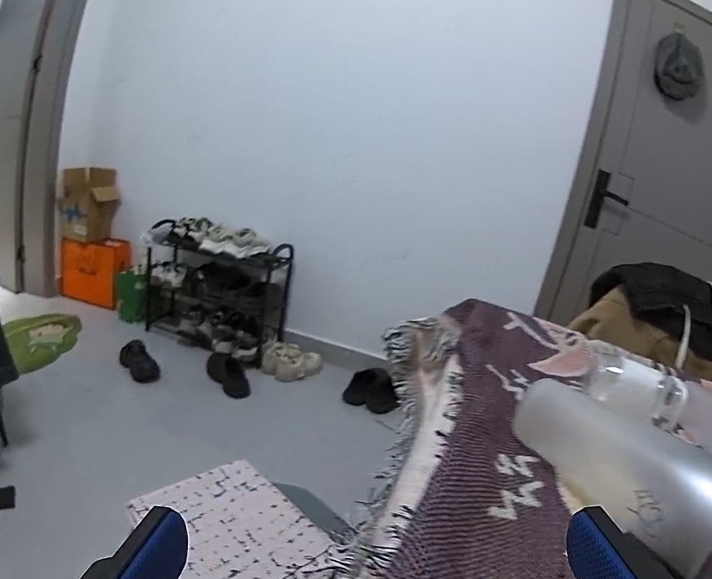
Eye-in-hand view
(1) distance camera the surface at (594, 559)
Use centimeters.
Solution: Around 7.9 centimeters.
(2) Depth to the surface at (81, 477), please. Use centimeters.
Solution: It's about 105.8 centimeters away.
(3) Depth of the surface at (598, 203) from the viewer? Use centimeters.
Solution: Around 157.4 centimeters.
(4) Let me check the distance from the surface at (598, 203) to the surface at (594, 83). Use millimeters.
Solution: Just about 488 millimeters.
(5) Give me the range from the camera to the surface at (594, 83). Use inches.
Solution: The camera is 57.9 inches from the surface at (594, 83).
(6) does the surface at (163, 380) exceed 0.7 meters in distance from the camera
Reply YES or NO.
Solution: YES
